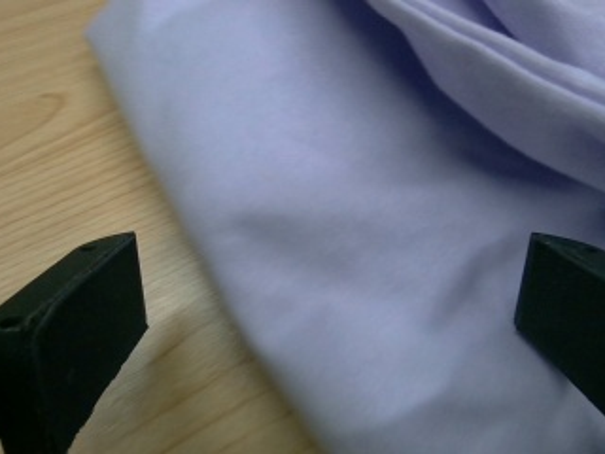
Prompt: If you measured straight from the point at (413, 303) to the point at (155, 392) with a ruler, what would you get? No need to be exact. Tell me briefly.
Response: Somewhere around 0.07 m.

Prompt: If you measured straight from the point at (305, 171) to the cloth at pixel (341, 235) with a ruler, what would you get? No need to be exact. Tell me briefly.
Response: Somewhere around 0.02 m.

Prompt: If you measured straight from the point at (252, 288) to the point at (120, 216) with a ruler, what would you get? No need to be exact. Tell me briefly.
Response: Somewhere around 0.05 m.

